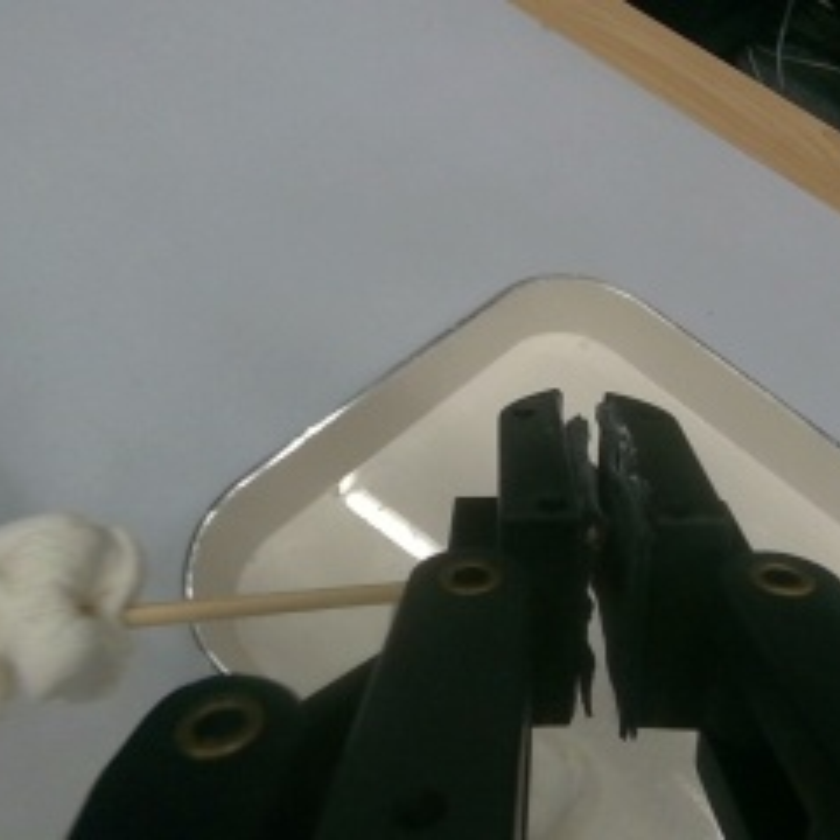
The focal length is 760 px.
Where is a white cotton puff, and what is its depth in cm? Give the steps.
Location: (15, 607)
Opposite edges: (12, 523), (12, 698)
Size in the image = 698 − 523 = 175 px
Actual size ≈ 1.8 cm
Distance = focal length × actual size / size in the image = 760 × 1.8 / 175 = 7.8 cm
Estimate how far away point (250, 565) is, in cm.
17.4
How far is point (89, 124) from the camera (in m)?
0.253
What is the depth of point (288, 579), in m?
0.175
